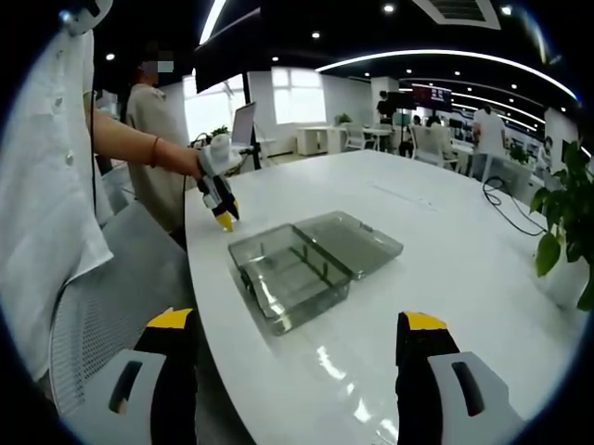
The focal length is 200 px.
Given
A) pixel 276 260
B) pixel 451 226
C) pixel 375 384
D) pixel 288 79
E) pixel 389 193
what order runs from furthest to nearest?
pixel 288 79 → pixel 389 193 → pixel 451 226 → pixel 276 260 → pixel 375 384

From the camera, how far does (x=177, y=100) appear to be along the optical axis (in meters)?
3.360

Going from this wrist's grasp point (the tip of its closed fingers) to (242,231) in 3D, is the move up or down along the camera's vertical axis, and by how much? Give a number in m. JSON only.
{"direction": "up", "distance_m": 0.052}

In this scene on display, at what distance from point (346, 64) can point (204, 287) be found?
20.033 feet

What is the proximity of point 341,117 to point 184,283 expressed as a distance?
4479 millimetres

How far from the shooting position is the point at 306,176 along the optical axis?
0.737m

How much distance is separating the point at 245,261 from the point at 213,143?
0.229 meters

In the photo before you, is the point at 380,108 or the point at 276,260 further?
the point at 380,108

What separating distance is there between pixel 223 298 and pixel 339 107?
6221 millimetres

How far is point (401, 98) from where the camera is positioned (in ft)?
8.465

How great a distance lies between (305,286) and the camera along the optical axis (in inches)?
10.81

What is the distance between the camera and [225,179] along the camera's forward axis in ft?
1.410

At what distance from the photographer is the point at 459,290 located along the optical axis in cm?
21.5

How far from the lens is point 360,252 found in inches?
11.51

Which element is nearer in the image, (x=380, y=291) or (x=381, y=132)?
(x=380, y=291)

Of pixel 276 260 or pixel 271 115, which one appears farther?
pixel 271 115

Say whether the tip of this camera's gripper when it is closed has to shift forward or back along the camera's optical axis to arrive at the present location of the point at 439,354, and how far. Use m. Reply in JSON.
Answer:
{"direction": "back", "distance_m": 0.070}

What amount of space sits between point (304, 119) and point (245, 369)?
222.07 inches

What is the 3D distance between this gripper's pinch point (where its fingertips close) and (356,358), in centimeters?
11.1

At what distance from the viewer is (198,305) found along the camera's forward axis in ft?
0.818

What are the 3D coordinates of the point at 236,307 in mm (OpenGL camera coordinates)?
(-85, -112, -247)

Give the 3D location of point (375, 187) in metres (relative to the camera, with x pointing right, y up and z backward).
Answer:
(0.251, 0.127, -0.593)

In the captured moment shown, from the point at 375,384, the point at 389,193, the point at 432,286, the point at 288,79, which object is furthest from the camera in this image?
the point at 288,79

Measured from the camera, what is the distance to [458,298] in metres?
0.203

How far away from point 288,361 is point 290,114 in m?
5.479

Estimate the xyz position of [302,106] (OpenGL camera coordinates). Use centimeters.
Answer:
(11.8, 332.4, -467.9)

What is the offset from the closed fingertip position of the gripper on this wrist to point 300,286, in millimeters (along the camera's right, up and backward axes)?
(-1, -24, -150)
